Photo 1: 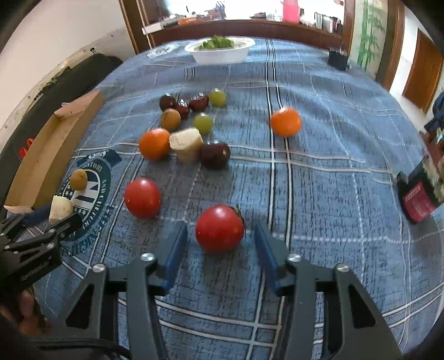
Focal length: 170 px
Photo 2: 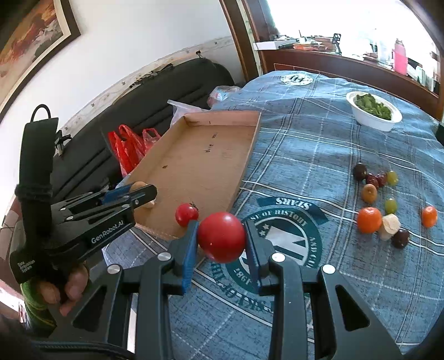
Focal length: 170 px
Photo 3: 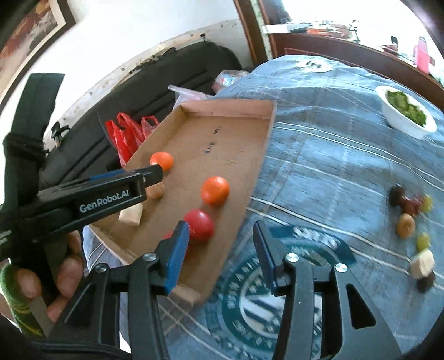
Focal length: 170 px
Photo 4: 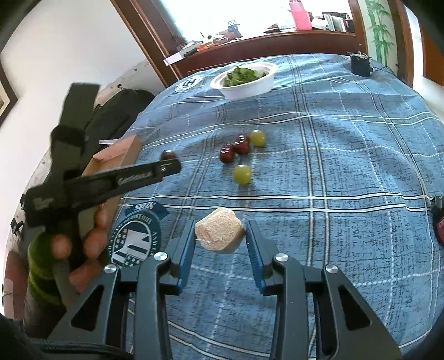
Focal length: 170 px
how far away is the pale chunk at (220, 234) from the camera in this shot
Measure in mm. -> 105 mm.
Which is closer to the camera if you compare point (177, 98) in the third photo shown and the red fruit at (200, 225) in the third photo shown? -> The red fruit at (200, 225) in the third photo shown.
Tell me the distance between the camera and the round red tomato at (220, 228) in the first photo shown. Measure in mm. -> 103 mm.
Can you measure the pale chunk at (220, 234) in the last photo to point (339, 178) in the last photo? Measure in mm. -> 143 mm.
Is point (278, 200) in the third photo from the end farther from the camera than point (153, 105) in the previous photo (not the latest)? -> No.
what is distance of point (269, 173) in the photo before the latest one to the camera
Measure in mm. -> 216 mm.
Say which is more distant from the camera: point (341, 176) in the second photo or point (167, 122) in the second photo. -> Point (167, 122) in the second photo.
